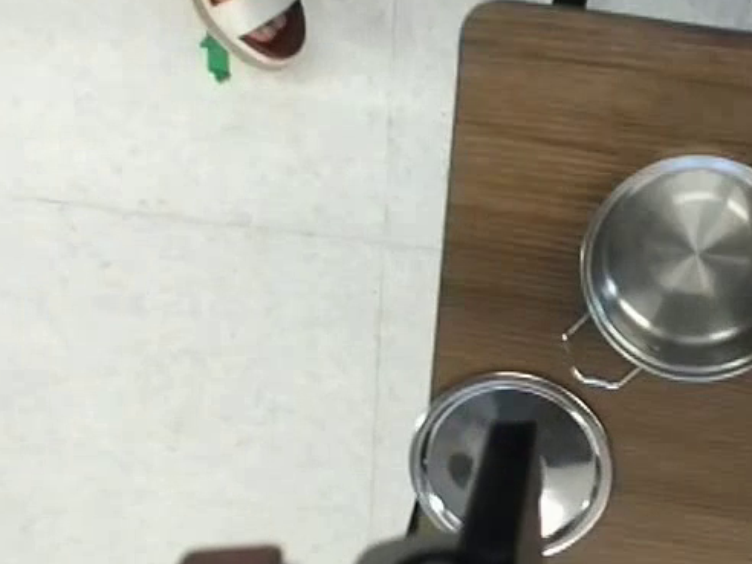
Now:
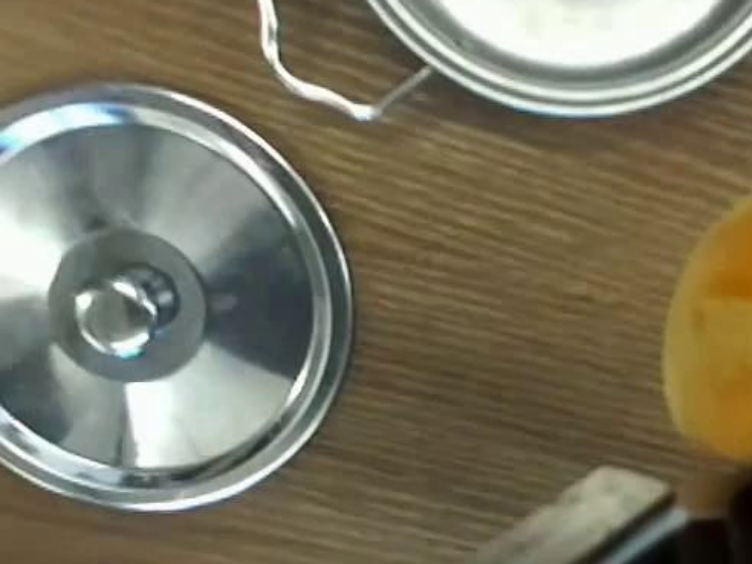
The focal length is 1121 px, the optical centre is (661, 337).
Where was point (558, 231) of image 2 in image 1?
[706, 412]
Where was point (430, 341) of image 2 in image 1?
[650, 469]
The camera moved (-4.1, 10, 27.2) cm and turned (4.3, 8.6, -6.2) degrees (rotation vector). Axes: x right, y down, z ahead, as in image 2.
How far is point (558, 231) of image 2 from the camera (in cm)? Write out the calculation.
In image 1: (706, 412)
Lens distortion: small
Corrected for the turn = (706, 412) rotated by (-4.3, -8.6, 6.2) degrees = (524, 493)
Disparity in y = 493 − 231 = 262 px
Pixels from centre = 493 − 337 = 156 px
Depth = (focal length × move down − pixels from centre × move ahead) ÷ disparity = (1121 × 10 − 156 × 27.2) ÷ 262 = (11210 − 4243.2) ÷ 262 = 6966.8 ÷ 262 = 26.6 cm
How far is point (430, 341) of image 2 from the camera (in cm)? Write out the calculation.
In image 1: (650, 469)
Lens distortion: small
Corrected for the turn = (650, 469) rotated by (-4.3, -8.6, 6.2) degrees = (460, 546)
Disparity in y = 546 − 341 = 205 px
Pixels from centre = 546 − 337 = 209 px
Depth = (focal length × move down − pixels from centre × move ahead) ÷ disparity = (1121 × 10 − 209 × 27.2) ÷ 205 = (11210 − 5684.8) ÷ 205 = 5525.2 ÷ 205 = 27.0 cm
